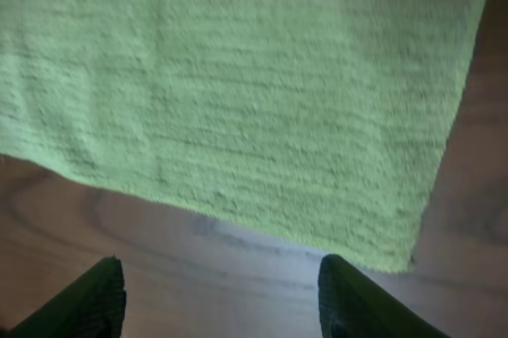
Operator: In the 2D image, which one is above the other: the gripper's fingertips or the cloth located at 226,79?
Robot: The cloth located at 226,79.
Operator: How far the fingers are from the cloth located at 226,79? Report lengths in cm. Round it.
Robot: 12 cm.
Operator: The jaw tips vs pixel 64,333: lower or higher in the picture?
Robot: Higher.
